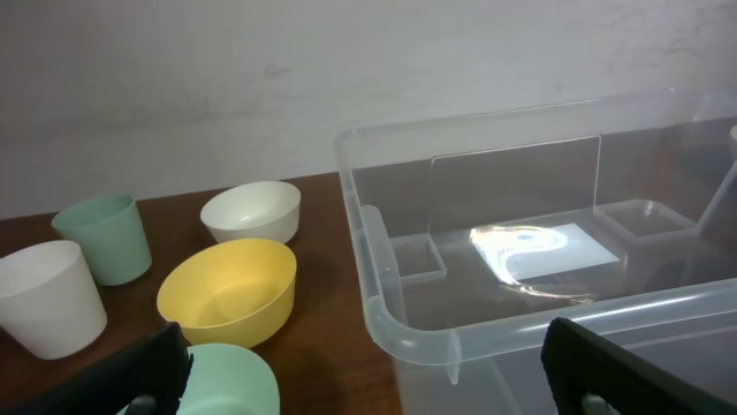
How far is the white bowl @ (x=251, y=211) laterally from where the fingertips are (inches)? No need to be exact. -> left 6 inches
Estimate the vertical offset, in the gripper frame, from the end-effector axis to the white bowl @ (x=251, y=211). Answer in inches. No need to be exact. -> down 6 inches
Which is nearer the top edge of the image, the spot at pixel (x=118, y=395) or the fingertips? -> the fingertips
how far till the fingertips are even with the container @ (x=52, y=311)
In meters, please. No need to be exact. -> about 0.16 meters
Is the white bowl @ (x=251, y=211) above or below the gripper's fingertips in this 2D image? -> above
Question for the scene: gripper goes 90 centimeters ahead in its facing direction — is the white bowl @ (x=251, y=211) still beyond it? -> nope
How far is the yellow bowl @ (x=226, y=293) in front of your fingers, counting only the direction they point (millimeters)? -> about 226 millimeters
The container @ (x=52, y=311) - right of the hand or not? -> nope
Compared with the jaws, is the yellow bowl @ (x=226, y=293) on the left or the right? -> left
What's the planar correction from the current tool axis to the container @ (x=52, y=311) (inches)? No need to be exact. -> left 10 inches, down 5 inches
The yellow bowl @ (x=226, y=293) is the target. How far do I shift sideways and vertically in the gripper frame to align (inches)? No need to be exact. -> left 6 inches, down 7 inches
